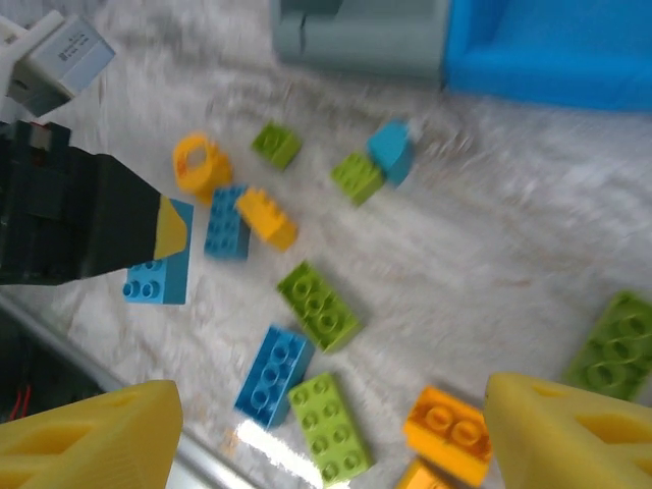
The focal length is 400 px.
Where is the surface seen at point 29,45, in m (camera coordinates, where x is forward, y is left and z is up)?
(0.177, 0.134, 0.089)

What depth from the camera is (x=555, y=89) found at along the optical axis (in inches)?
10.21

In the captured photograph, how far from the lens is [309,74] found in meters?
0.39

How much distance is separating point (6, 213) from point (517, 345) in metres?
0.27

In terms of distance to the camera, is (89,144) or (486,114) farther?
(89,144)

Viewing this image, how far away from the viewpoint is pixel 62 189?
0.16 metres

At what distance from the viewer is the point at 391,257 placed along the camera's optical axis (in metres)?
0.30

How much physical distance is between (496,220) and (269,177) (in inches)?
7.71

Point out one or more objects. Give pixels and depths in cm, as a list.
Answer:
- orange brick [446, 432]: 22.5 cm
- blue brick [273, 373]: 28.1 cm

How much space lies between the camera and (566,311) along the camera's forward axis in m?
0.25

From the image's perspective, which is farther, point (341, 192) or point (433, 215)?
point (341, 192)

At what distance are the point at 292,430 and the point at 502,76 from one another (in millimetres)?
283

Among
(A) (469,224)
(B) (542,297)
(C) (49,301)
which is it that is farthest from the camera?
(C) (49,301)

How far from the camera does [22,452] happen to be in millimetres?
65

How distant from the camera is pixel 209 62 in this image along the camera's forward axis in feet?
1.47

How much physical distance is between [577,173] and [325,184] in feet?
0.61

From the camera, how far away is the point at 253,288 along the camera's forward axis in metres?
0.33

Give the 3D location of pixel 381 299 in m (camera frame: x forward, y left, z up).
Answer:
(0.290, -0.039, -0.039)
